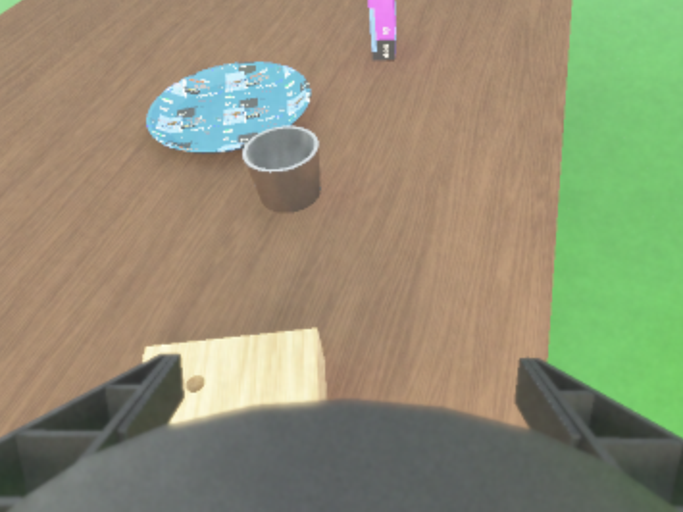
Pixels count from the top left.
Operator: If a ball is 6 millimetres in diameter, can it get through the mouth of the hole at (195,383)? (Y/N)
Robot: Y.
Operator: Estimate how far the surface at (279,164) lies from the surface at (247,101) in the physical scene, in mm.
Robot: 141 millimetres.
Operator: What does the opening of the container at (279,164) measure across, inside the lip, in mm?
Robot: 57 millimetres.
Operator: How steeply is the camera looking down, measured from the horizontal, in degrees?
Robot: 45°.
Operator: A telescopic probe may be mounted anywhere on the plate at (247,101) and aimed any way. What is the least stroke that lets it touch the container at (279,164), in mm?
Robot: 39 millimetres.
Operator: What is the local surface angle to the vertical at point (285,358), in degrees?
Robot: 90°.
